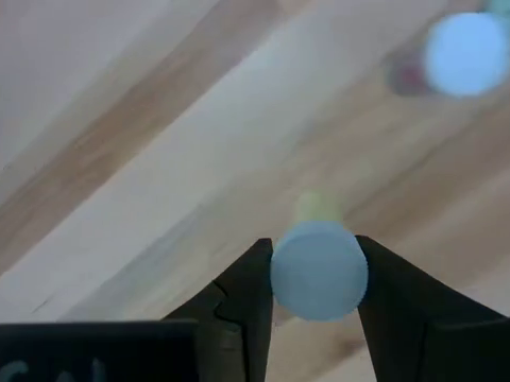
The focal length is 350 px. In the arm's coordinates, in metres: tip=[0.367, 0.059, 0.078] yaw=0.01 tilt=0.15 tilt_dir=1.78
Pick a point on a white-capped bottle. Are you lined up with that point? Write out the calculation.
White-capped bottle: pixel (319, 268)
Spot straight below the gripper: (310, 254)
Error right in the picture ≈ 0.001 m
Error up in the picture ≈ 0.004 m
Picture right, in the arm's axes = (cos(yaw), sin(yaw)) = (cos(0.01), sin(0.01)) = (1.000, 0.010)
Picture up, in the arm's axes = (-sin(yaw), cos(yaw)) = (-0.010, 1.000)
Move = error right * picture right + error up * picture up = 0.001 * (1.000, 0.010) + 0.004 * (-0.010, 1.000) = (0.001, 0.004) m
New position = tip + move = (0.367, 0.059) + (0.001, 0.004) = (0.368, 0.063) m
Distance to move = sqrt(0.001^2 + 0.004^2) = 0.004 m
Lined up (within 0.02 m)? 0.004 < 0.02, so yes
